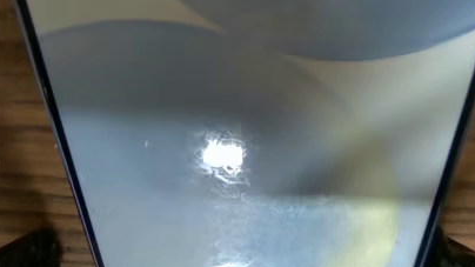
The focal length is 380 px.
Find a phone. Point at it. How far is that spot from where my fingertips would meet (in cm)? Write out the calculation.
Where the fingertips would meet: pixel (238, 252), depth: about 9.5 cm
Phone: pixel (260, 40), depth: about 6.3 cm
Forward = object depth - fingertip depth = 6.3 - 9.5 = -3.2 cm
Right of the fingertips: about 0.4 cm
Down from the fingertips: about -4.6 cm
Distance = sqrt(forward^2 + right^2 + down^2) = sqrt((-3.2)^2 + 0.4^2 + (-4.6)^2) = 5.6 cm
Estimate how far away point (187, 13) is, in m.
0.060
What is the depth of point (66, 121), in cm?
7.1
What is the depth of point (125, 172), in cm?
7.7
